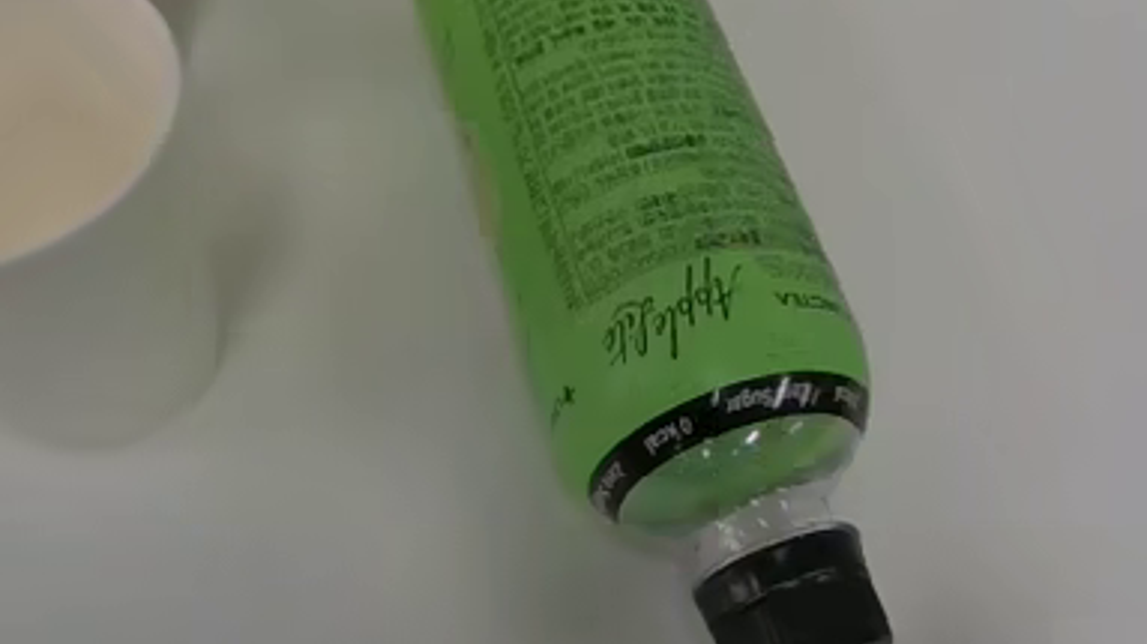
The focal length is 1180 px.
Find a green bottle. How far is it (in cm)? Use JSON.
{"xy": [675, 322], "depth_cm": 20.4}
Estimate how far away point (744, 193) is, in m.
0.220
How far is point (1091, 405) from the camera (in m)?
0.283
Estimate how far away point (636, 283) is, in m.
0.208
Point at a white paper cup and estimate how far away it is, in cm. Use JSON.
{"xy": [106, 304], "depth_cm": 19.7}
